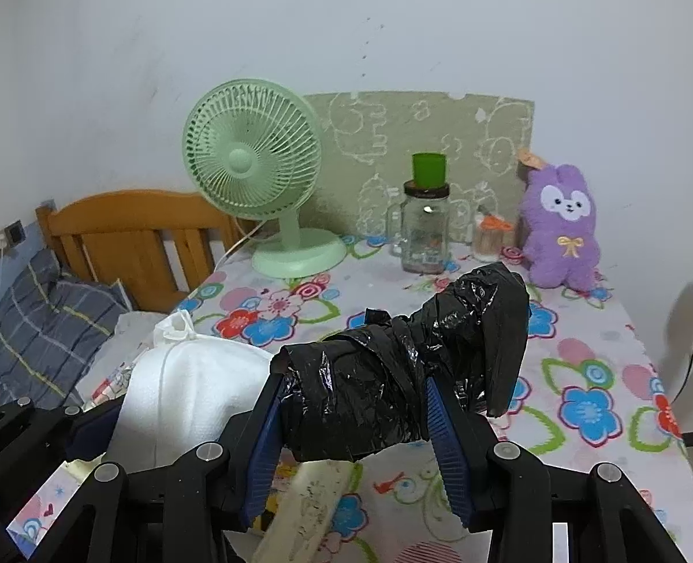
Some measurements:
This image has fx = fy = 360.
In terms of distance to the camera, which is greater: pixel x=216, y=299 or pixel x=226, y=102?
pixel x=216, y=299
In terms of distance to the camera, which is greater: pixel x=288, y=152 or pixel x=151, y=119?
pixel x=151, y=119
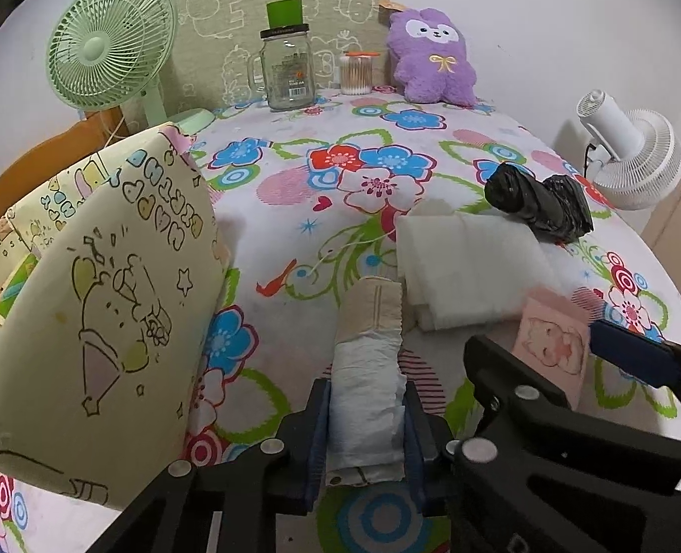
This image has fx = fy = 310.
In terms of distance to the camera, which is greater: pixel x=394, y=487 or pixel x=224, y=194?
pixel x=224, y=194
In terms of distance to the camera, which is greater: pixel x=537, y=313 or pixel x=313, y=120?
pixel x=313, y=120
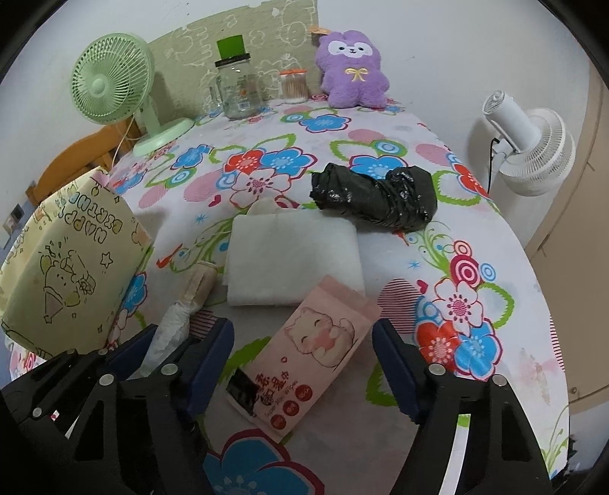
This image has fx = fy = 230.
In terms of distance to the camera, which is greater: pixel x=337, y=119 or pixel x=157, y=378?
pixel x=337, y=119
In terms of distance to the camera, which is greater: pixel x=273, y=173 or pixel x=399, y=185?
pixel x=273, y=173
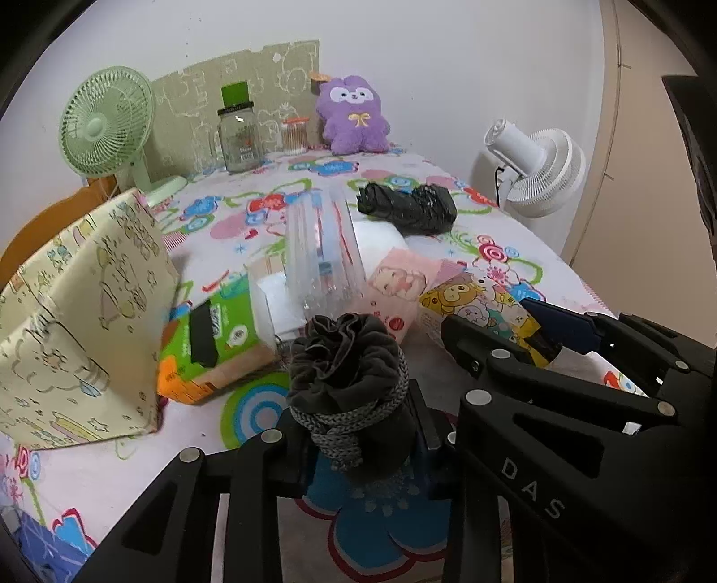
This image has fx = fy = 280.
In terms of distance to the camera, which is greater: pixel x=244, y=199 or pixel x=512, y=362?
pixel x=244, y=199
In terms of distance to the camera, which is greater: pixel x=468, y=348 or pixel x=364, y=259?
pixel x=364, y=259
